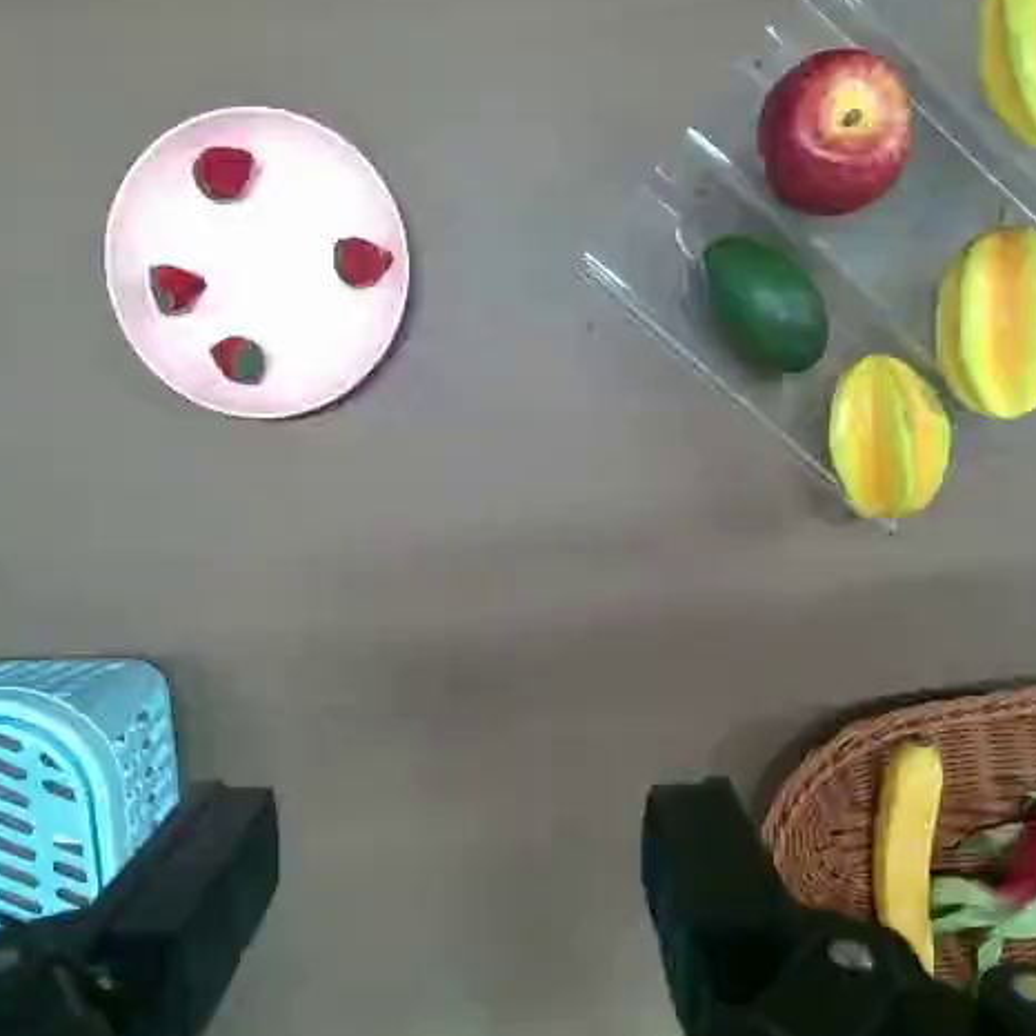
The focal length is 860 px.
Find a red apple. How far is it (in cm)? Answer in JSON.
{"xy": [834, 127], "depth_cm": 42.9}
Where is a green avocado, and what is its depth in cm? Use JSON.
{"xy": [770, 307], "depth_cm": 51.5}
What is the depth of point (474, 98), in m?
0.57
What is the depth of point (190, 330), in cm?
58.1
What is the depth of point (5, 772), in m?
0.63
